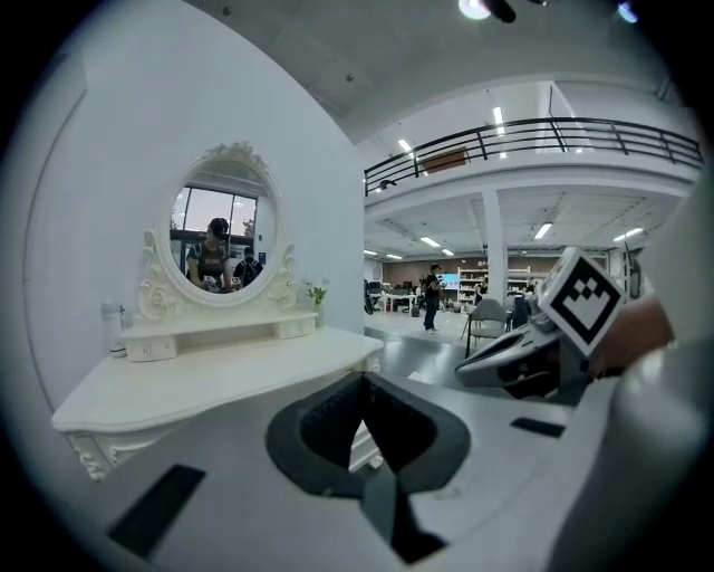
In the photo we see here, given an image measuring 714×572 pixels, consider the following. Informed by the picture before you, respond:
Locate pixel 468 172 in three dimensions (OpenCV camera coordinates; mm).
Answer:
(1739, -1824, 2085)

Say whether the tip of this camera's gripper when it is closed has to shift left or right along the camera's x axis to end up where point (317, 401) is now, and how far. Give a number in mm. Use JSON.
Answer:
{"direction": "left", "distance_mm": 27}

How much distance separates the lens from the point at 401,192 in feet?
9.602

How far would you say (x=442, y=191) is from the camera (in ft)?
8.097

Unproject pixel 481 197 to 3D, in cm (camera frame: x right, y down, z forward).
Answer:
(201.8, -148.0, 220.4)

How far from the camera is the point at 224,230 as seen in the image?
571 millimetres

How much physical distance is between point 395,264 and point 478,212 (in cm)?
311.5

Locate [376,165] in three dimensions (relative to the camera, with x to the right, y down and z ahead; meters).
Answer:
(0.423, -2.871, 3.458)

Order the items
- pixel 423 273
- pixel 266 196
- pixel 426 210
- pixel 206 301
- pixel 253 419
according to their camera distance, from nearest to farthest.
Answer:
pixel 253 419 → pixel 206 301 → pixel 266 196 → pixel 426 210 → pixel 423 273

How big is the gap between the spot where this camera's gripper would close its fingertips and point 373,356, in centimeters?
56.4

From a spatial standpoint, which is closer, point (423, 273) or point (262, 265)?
point (262, 265)

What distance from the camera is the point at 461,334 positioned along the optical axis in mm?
3315

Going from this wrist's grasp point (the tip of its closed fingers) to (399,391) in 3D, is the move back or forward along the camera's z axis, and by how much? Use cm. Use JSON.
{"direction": "back", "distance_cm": 3.2}

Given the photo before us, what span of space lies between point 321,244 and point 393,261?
5.049 meters

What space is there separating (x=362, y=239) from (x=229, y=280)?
0.919 meters

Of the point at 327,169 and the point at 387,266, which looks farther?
the point at 387,266

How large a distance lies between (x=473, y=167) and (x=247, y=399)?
135.58 inches

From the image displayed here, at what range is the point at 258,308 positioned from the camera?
2.191ft

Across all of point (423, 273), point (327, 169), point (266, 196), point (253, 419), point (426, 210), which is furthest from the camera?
point (423, 273)

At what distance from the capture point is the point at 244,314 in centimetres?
62.2

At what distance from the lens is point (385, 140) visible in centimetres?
401.5

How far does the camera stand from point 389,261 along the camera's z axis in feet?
18.834

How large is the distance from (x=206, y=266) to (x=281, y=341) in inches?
16.77

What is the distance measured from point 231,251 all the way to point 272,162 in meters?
0.483

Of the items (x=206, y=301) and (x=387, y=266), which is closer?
(x=206, y=301)

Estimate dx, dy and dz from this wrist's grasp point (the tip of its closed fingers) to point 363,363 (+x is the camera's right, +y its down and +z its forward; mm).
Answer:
(9, 240, 499)

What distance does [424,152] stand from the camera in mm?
2872
